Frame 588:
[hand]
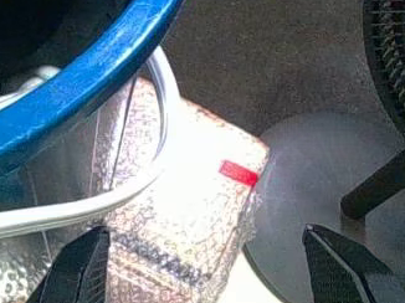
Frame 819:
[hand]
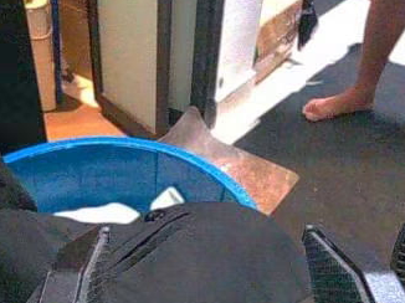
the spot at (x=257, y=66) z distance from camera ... 1474 millimeters
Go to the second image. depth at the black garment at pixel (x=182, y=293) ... 328 millimeters
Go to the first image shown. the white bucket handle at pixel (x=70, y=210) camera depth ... 186 millimeters
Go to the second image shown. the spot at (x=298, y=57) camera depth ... 1668 millimeters
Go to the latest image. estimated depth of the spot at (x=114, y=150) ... 525 millimeters
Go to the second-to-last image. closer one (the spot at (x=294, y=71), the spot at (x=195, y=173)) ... the spot at (x=195, y=173)
